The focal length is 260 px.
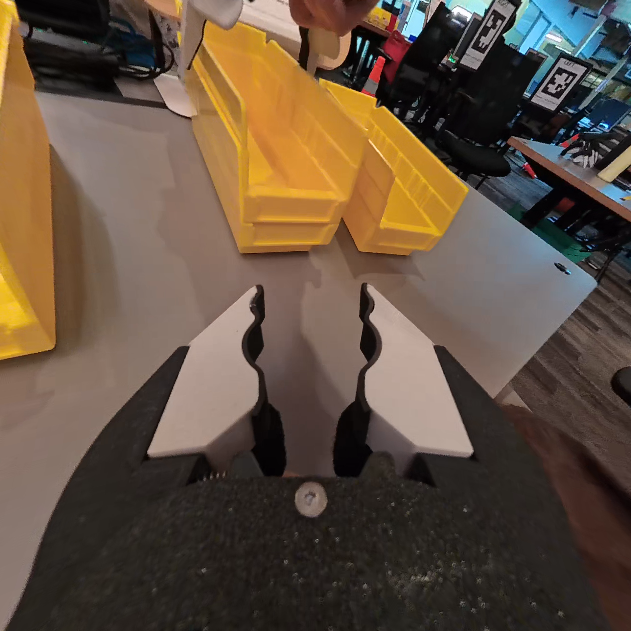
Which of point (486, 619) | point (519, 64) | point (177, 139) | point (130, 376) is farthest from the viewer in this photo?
point (519, 64)

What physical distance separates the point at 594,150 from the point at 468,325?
87.71 inches

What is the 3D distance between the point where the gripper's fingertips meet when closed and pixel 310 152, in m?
0.205

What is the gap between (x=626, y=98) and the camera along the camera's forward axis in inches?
160.90

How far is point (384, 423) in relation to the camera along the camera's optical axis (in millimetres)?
68

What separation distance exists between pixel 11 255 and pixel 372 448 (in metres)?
0.163

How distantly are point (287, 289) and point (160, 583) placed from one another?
230mm

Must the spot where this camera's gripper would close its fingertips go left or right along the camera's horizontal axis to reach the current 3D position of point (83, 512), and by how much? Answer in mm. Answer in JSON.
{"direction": "left", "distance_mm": 45}

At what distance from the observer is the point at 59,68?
365 millimetres

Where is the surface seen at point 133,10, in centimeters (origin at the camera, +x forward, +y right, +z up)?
(275.4, -189.6, 317.2)

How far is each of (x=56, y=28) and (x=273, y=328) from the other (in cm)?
184.9

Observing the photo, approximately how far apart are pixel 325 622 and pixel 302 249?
274mm

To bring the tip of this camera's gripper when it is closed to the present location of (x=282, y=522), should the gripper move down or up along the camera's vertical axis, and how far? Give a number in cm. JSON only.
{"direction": "down", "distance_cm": 5.1}

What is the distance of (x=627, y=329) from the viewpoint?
2.027m

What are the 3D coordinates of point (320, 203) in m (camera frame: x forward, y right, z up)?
(0.235, 0.004, 0.099)

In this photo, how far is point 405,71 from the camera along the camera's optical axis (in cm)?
229.1

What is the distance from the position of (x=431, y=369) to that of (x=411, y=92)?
11.045ft

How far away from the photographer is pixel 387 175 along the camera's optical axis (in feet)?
0.852

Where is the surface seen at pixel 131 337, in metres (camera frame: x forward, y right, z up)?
(0.186, -0.129, -0.016)

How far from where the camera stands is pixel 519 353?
1.031 feet

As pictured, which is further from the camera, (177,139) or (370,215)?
(177,139)

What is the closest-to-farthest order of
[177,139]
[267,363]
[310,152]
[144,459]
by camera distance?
[144,459] → [267,363] → [310,152] → [177,139]

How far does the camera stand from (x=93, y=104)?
352 millimetres

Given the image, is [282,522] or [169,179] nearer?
[282,522]

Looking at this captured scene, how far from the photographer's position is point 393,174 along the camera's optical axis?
0.835 ft

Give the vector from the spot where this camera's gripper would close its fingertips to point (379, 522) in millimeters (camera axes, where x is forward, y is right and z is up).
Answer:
(-106, 11, -51)

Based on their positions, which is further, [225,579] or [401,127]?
[401,127]
